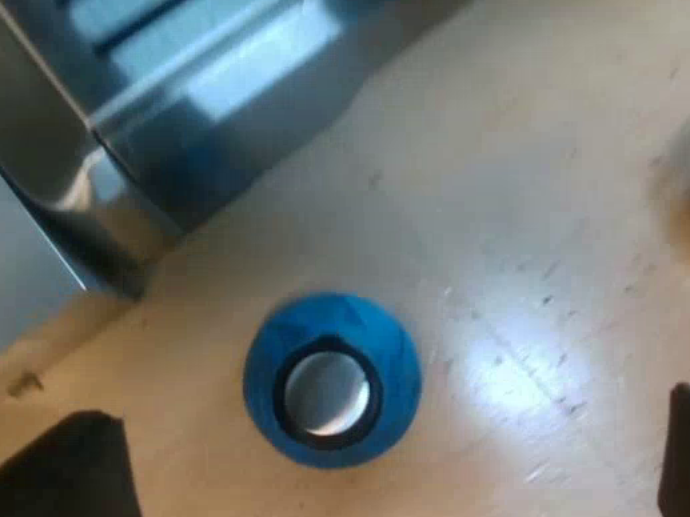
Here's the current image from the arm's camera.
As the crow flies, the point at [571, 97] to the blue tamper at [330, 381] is 5 inches.
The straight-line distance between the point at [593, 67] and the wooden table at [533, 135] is 1 inch.
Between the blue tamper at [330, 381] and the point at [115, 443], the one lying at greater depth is the blue tamper at [330, 381].
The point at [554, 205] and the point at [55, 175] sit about 6 inches from each other.
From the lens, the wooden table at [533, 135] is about 10 inches away.
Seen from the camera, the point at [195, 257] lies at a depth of 9 inches.
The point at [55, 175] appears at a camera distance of 7 inches.
